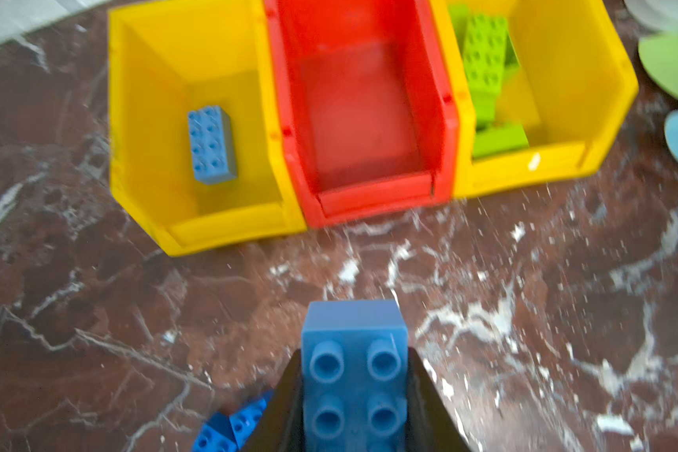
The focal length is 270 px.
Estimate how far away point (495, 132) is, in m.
0.220
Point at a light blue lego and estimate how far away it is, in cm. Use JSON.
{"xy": [354, 380], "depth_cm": 8.2}
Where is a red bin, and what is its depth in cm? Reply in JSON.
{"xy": [372, 200], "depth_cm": 21.5}
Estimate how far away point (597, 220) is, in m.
0.240
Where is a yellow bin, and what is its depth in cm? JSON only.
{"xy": [225, 232], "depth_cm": 21.8}
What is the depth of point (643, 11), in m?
0.258
